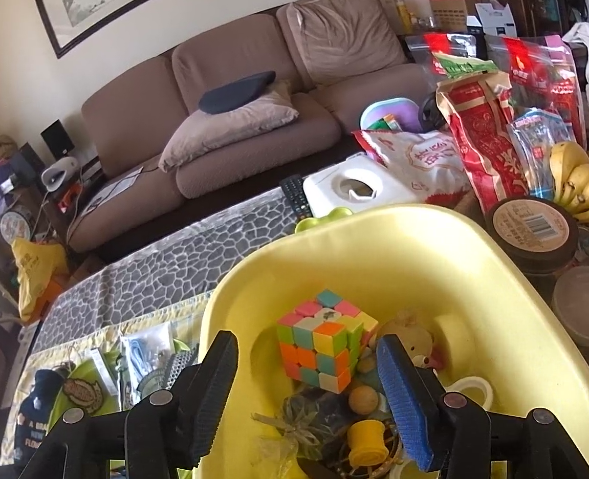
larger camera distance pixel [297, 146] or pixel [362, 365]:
pixel [297, 146]
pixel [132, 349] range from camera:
35.8 cm
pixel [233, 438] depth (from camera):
16.4 cm
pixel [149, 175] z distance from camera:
117.5 cm
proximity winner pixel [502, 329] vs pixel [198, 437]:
pixel [198, 437]
